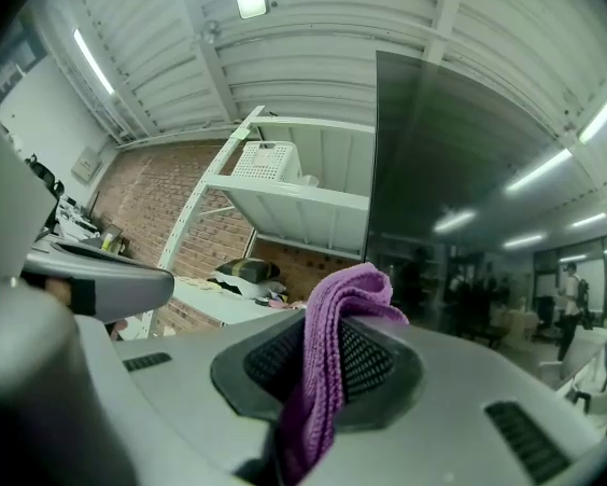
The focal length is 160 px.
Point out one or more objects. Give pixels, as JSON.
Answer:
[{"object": "purple cloth", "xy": [334, 361]}]

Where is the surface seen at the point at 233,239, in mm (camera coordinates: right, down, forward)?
(-539, -21, 1212)

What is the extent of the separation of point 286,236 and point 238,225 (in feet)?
1.49

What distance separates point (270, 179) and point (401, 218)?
53.7 centimetres

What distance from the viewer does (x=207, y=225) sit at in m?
1.29

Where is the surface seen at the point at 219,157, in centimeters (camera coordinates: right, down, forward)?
(-37.7, -36.5, 63.0)

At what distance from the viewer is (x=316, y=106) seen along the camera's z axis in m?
1.38

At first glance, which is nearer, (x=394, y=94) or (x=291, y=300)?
(x=394, y=94)

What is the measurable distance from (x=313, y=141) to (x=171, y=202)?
5.232 feet

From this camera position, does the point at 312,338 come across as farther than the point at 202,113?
No

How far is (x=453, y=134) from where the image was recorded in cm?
13.6

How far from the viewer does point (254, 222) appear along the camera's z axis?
97.7 cm

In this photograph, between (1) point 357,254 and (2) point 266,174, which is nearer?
(2) point 266,174

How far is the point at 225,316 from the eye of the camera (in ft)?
1.36

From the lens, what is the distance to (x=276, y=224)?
88.0 cm

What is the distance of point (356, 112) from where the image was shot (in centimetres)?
131.7

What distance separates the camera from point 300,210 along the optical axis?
26.09 inches

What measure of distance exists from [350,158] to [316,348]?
0.92 metres
